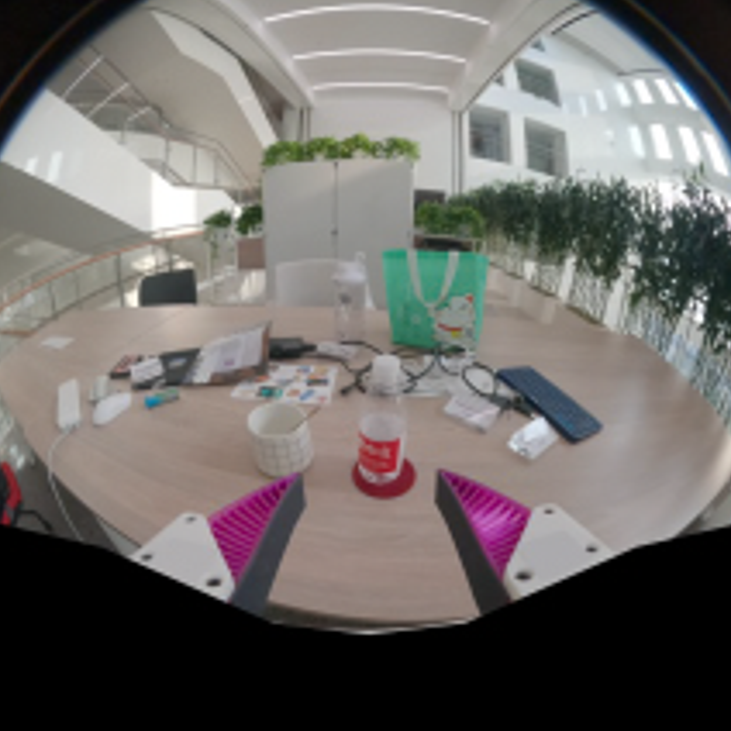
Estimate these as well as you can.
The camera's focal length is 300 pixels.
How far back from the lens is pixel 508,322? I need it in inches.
41.0 inches

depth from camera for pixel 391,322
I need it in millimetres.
788 millimetres

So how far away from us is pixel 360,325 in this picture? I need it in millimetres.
775 millimetres

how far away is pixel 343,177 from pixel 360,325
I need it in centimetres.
246.0 centimetres

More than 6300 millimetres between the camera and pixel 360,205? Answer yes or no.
no

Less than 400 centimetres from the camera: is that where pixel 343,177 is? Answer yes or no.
yes

